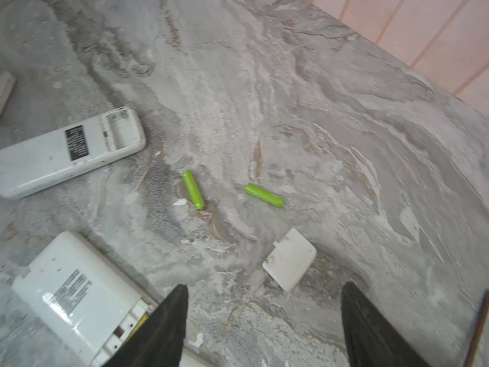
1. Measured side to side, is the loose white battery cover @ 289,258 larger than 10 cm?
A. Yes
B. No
B. No
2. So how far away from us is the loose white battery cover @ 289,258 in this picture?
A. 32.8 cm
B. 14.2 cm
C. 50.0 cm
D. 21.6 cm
D. 21.6 cm
